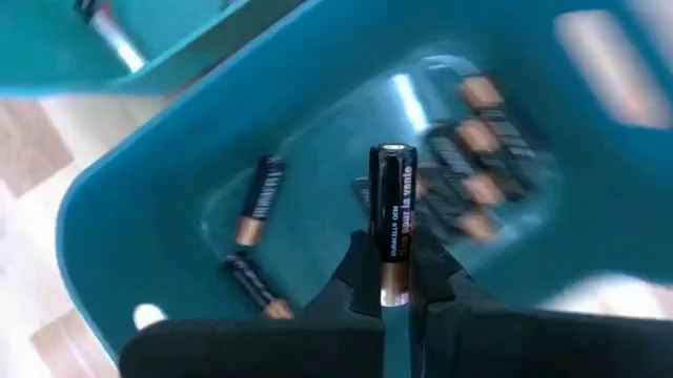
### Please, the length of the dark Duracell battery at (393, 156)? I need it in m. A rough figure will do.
0.04 metres

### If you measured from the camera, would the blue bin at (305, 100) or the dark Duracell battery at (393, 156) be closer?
The dark Duracell battery

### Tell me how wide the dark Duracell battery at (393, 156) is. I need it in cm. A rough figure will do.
1 centimetre

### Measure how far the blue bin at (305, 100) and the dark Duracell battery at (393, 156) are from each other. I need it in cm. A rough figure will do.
8 centimetres

